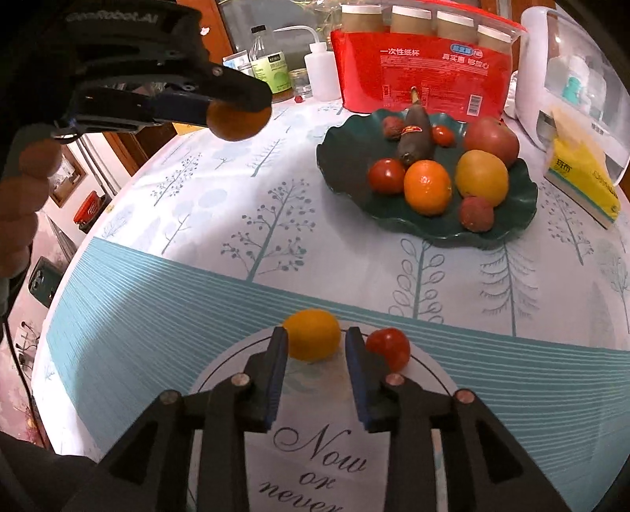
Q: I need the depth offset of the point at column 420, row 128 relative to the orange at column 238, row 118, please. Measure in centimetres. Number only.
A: 10.5
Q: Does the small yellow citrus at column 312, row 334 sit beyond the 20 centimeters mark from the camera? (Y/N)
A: N
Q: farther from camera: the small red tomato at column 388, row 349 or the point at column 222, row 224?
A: point at column 222, row 224
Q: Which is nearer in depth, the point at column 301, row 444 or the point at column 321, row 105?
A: point at column 301, row 444
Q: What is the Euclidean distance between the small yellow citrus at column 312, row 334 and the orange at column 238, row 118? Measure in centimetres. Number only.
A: 12.2
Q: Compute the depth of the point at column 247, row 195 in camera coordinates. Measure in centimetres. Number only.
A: 25.0
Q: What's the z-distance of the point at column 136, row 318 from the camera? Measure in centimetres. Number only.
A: 19.0
